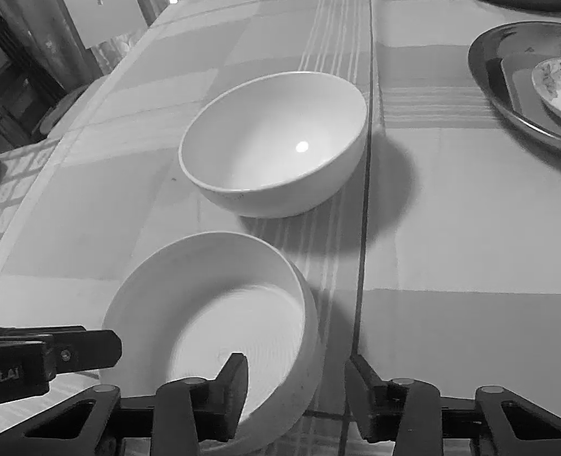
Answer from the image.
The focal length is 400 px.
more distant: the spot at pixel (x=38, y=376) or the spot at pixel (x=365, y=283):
the spot at pixel (x=365, y=283)
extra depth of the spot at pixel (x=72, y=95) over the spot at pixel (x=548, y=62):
166.7 cm
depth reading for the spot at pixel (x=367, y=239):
25.7 cm
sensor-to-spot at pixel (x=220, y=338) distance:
23.6 cm
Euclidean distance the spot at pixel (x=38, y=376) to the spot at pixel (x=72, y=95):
225.7 cm
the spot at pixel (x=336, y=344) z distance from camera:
21.9 cm
